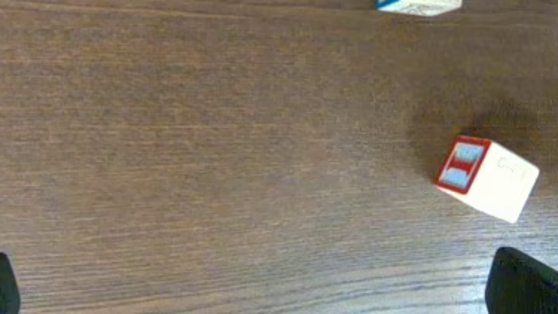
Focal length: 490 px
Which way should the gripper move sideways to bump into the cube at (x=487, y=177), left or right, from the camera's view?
right
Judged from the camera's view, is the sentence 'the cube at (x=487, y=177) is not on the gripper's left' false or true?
true
